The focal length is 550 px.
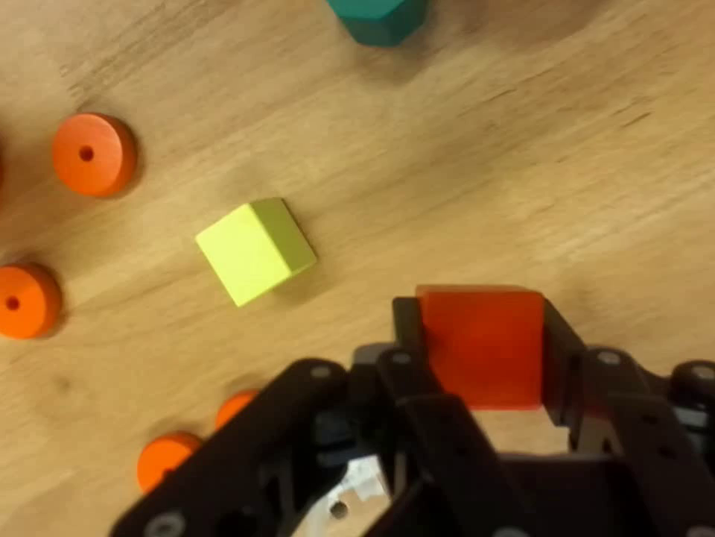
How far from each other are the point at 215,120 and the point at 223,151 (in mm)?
14

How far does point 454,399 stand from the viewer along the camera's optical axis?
0.103 m

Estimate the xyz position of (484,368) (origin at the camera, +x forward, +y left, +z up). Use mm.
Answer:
(145, -34, -27)

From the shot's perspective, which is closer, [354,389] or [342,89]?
[354,389]

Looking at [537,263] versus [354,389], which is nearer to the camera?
[354,389]

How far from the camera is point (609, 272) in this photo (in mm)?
226

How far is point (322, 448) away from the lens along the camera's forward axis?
0.116m

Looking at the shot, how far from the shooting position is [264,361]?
0.259 metres

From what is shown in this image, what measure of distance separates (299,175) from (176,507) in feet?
0.583

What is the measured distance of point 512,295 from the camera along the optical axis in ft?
0.476

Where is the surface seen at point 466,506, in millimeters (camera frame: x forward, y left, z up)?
(74, -15, -32)

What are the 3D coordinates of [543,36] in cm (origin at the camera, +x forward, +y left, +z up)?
(21.8, -7.4, 9.3)

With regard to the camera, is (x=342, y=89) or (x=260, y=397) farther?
(x=342, y=89)

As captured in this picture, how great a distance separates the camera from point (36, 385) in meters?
0.282

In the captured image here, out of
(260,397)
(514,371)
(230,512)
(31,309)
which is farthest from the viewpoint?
(31,309)

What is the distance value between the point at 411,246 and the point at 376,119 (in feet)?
0.185

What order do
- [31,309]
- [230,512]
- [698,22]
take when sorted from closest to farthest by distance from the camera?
[230,512] → [698,22] → [31,309]

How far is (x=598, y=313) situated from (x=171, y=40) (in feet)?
0.723

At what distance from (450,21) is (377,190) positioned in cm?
7.5

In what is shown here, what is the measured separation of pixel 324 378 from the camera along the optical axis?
116mm

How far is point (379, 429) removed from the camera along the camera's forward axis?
0.120 meters

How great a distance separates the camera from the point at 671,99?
0.697 ft

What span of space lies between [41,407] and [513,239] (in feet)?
0.814
